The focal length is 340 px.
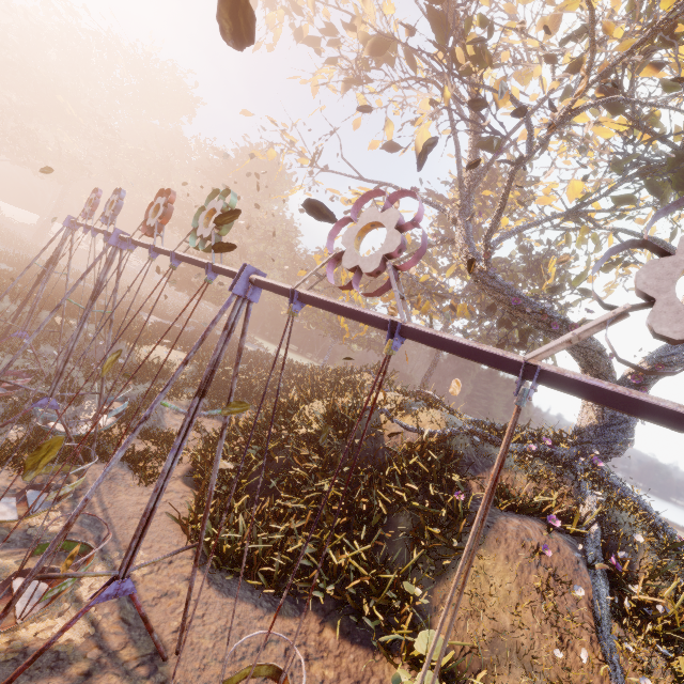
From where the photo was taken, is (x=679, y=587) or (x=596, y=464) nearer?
(x=679, y=587)

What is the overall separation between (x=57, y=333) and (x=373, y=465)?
18.1m

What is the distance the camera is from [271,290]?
4.16m

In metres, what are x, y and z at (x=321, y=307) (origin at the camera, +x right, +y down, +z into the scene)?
(-0.22, -0.36, 3.59)

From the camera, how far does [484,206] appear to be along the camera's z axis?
3681 cm

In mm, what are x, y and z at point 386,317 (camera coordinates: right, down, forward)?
(396, -215, 3053)

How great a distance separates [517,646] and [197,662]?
6.34 m

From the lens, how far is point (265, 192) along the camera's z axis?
49750mm

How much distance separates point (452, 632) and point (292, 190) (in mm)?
22056

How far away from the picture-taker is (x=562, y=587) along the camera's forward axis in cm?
812

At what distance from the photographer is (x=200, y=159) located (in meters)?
69.9

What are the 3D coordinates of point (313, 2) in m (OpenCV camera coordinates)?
(-1.37, -16.46, 16.59)

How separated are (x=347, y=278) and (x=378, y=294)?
19.7m

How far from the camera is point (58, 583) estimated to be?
18.9ft

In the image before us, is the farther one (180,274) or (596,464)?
(180,274)

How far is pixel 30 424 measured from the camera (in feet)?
34.4

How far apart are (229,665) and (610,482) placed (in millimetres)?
14032

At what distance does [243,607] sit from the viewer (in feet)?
23.1

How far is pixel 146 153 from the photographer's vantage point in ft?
180

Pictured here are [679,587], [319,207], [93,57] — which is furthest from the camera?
[93,57]

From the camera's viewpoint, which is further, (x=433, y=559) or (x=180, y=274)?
(x=180, y=274)

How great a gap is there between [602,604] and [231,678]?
7.74 meters

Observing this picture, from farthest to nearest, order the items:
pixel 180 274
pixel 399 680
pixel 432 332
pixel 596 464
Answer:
pixel 180 274, pixel 596 464, pixel 399 680, pixel 432 332
